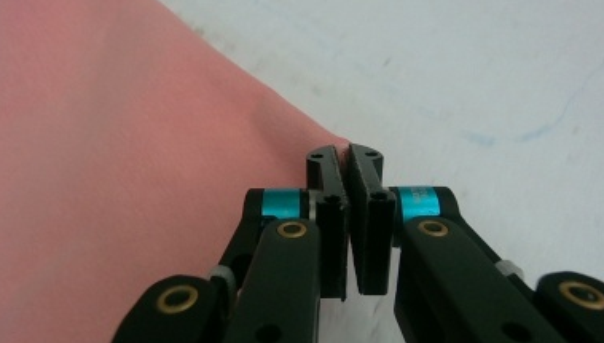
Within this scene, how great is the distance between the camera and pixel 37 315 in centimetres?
9.9

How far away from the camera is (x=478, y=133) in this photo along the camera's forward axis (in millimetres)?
147

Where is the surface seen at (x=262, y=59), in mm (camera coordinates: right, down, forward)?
(-20, -56, 175)

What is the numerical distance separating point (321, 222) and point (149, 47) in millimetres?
143

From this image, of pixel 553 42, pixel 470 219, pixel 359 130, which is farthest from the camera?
pixel 553 42

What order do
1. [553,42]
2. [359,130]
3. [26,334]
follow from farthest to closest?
[553,42] > [359,130] > [26,334]

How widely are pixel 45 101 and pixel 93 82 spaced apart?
2.4 centimetres

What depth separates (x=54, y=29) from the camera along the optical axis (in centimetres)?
18.9

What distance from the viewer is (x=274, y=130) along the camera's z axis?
0.444 feet

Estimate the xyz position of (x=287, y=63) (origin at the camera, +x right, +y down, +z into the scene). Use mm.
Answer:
(-7, -54, 173)

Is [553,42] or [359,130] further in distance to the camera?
[553,42]

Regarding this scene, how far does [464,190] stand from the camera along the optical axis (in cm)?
13.3

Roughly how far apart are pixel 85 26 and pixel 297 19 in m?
0.114

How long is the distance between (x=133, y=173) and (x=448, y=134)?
12.8cm

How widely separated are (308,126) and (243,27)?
8.8cm

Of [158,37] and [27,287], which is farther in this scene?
[158,37]

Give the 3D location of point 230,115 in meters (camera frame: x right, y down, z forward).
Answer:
(-0.029, -0.023, 0.144)

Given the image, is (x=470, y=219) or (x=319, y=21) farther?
(x=319, y=21)

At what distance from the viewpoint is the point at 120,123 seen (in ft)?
0.480

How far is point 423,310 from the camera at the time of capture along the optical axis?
6.6 centimetres

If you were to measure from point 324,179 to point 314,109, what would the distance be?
0.072 m

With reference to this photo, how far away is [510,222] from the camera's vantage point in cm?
12.6

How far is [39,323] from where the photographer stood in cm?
9.8
